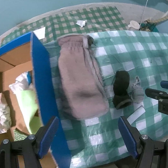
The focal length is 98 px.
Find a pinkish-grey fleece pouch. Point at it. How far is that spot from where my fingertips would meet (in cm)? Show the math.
Where the fingertips would meet: pixel (87, 116), depth ≈ 13.1 cm
Pinkish-grey fleece pouch: pixel (80, 82), depth ≈ 21.2 cm
Ahead = object depth - fingertip depth = 21.2 - 13.1 = 8.1 cm
Right of the fingertips ≈ -1.5 cm
Down from the fingertips ≈ -5.3 cm
Straight-line distance = sqrt(ahead^2 + right^2 + down^2) = sqrt(8.1^2 + (-1.5)^2 + (-5.3)^2) = 9.8 cm
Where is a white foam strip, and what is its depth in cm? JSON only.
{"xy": [137, 114], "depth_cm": 23.6}
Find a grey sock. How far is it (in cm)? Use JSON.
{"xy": [137, 92], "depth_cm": 21.9}
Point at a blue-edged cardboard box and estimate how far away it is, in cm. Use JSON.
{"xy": [42, 78], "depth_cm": 17.0}
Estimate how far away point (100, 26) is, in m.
0.634
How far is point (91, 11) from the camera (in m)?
0.629
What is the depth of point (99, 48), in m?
0.261
